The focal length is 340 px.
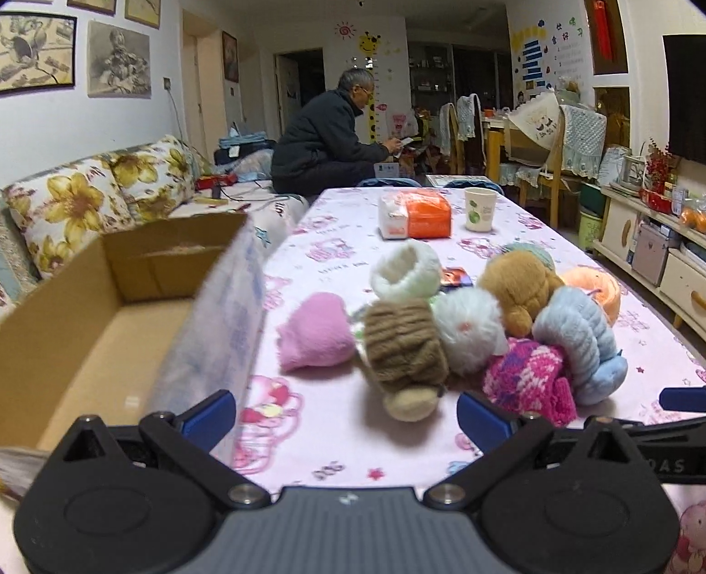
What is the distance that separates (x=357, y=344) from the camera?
0.853 ft

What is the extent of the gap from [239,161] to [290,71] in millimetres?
2631

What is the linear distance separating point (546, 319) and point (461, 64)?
14.450ft

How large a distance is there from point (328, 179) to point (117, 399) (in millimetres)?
1227

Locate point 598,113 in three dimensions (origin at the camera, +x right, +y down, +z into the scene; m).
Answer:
(1.248, -0.918, 1.236)

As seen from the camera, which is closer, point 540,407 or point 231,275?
point 540,407

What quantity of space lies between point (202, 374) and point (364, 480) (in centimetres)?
10.1

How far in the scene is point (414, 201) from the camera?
0.492 meters

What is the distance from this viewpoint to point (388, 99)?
323.9 cm

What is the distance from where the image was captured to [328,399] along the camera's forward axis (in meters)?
0.221

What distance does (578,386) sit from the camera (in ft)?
0.598

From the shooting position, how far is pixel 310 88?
3.609m

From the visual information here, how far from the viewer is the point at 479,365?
0.214 meters

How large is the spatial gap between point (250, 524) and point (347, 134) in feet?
4.526

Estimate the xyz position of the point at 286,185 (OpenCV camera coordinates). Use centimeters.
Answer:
(-27.1, -42.2, 134.9)

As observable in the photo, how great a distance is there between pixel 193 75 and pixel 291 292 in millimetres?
2659

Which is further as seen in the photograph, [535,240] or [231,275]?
[535,240]

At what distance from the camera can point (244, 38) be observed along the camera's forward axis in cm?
250.1

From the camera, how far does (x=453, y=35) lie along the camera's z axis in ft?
10.273

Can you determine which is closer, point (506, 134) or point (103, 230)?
point (103, 230)

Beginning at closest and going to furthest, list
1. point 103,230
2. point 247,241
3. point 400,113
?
point 247,241, point 103,230, point 400,113

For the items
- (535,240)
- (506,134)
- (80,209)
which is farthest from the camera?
(506,134)

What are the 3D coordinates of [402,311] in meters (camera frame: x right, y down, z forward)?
(0.029, 0.014, 0.200)
